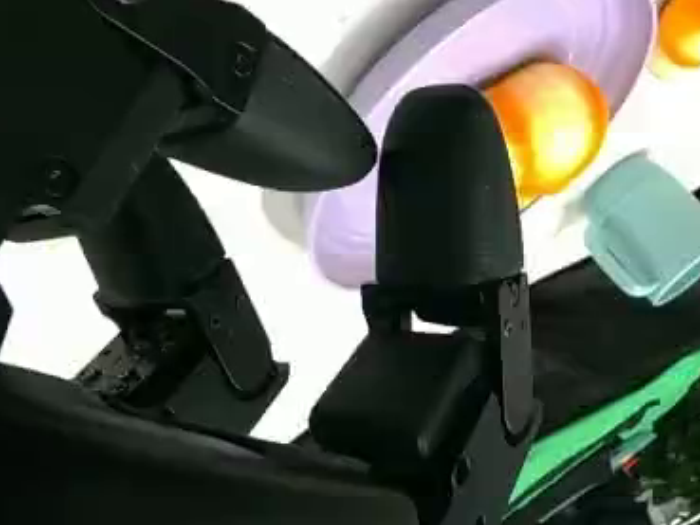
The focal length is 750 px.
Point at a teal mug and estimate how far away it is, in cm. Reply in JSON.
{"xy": [653, 237], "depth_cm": 53.4}
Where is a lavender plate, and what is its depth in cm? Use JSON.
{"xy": [577, 12], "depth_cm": 33.4}
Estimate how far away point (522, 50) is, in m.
0.337
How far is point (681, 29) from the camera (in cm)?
38.6
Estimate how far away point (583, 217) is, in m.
0.604
